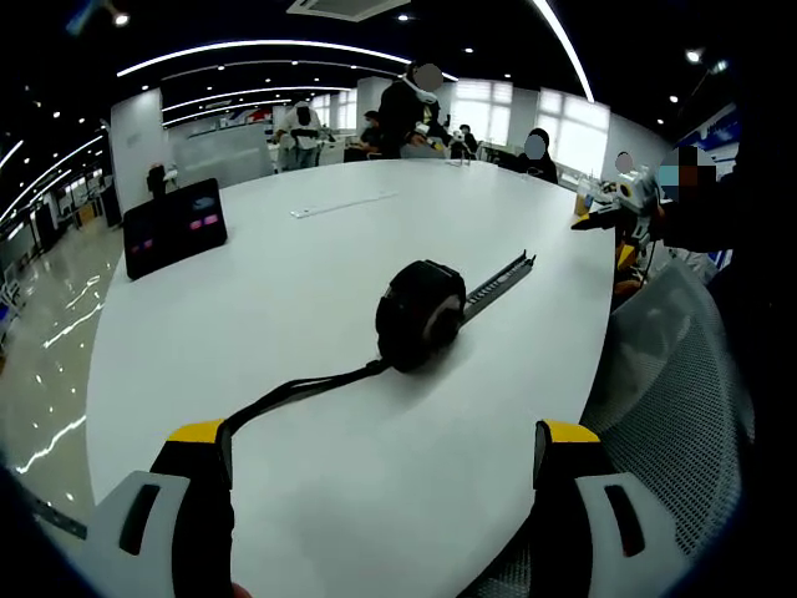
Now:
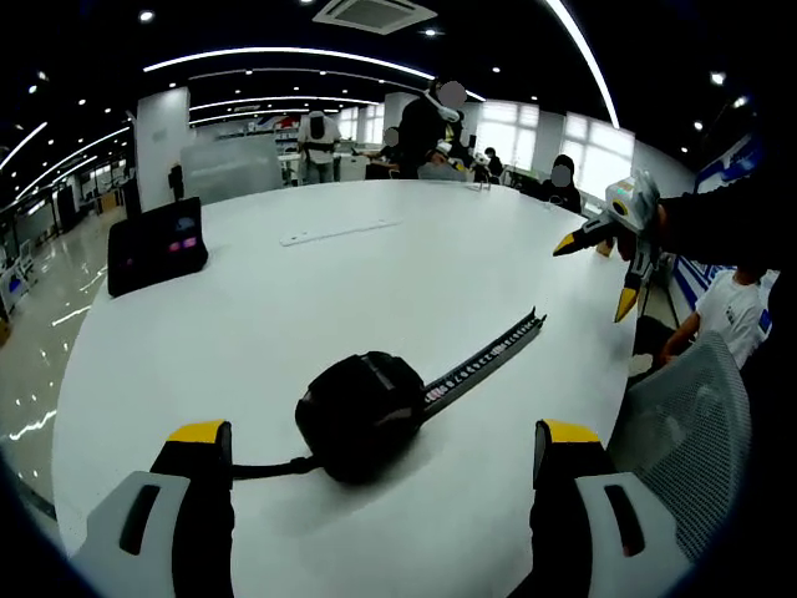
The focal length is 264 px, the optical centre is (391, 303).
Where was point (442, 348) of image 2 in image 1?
hidden
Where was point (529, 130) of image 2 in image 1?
[504, 106]
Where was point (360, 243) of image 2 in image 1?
[367, 212]
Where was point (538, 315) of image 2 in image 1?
[529, 256]
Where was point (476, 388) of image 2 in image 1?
[487, 308]
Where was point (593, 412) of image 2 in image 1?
[585, 326]
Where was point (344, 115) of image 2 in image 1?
[316, 103]
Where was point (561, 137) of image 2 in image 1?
[535, 112]
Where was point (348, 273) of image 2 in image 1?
[364, 234]
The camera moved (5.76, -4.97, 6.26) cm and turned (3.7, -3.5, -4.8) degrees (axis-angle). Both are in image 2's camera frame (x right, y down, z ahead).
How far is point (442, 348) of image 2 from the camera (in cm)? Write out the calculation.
Match in image 1: hidden, so can't triangulate
Depth: about 28.8 cm
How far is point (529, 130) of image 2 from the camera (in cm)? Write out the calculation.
Match in image 1: (504, 106)
Lens distortion: too large to triangulate
Depth: about 436.5 cm
